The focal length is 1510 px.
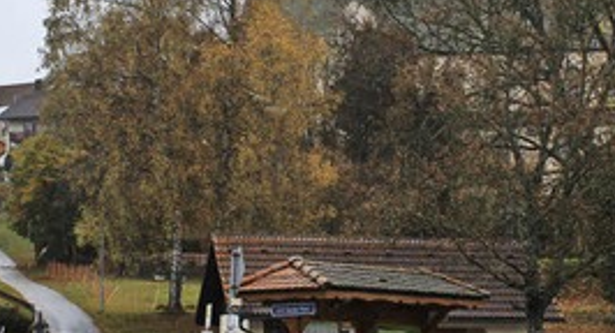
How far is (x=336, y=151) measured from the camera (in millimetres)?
63121

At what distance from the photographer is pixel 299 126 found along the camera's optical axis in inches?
1890

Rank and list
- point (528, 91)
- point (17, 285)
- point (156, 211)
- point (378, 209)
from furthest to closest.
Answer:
point (17, 285) > point (156, 211) > point (378, 209) > point (528, 91)

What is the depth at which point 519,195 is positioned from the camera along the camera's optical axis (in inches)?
1010

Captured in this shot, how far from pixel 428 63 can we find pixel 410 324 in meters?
24.8

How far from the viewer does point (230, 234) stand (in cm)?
4378

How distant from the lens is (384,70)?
213ft

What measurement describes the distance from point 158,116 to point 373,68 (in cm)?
1879

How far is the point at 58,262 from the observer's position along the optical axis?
76.9 metres

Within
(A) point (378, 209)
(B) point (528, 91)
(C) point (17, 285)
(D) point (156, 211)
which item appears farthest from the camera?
(C) point (17, 285)

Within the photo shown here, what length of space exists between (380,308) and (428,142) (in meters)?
24.2

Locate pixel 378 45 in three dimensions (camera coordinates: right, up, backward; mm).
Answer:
(2795, 4810, -59569)

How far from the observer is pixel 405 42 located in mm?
50578

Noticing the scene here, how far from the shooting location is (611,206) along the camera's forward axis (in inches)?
1166

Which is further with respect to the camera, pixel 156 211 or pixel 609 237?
pixel 156 211

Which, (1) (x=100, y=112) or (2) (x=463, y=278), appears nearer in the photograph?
(2) (x=463, y=278)

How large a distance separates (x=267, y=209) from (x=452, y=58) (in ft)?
24.3

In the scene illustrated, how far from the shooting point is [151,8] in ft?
165

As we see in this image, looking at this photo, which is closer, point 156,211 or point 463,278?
point 463,278

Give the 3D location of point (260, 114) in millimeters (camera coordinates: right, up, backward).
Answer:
(-1509, 1661, -48143)

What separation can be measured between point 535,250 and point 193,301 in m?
36.4

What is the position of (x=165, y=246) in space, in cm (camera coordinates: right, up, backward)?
(-514, -289, -5474)

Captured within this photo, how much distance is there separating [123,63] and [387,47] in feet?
37.4
